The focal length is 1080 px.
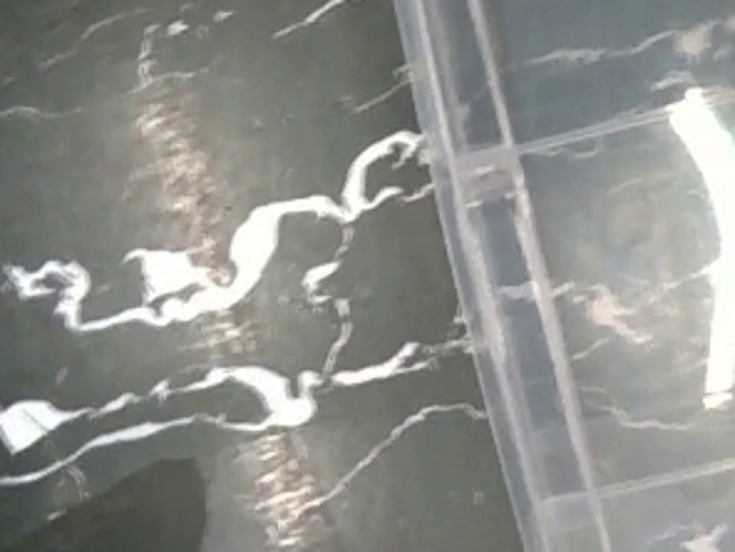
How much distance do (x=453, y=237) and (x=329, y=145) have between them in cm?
4.4

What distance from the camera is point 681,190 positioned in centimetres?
30.7

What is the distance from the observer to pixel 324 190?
31.7 cm

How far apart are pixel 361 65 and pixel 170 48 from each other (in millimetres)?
54

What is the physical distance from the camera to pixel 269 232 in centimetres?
32.0

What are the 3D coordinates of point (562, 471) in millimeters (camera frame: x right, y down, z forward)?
(59, 59, 319)

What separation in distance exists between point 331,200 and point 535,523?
0.375 ft

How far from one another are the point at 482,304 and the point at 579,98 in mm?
66

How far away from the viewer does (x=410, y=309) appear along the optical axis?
1.045 ft

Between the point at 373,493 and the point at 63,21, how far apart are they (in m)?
0.162

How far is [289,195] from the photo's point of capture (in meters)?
0.318

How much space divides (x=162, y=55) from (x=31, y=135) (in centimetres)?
4.4

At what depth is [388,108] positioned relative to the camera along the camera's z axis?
31.4cm

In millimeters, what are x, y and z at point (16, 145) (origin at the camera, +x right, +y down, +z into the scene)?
(-98, -36, 324)

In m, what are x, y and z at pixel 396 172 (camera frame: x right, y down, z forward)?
(0.009, -0.029, 0.315)

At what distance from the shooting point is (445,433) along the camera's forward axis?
32.1 centimetres

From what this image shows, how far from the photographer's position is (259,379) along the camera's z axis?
0.324 metres

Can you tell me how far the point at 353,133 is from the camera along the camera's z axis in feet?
1.034
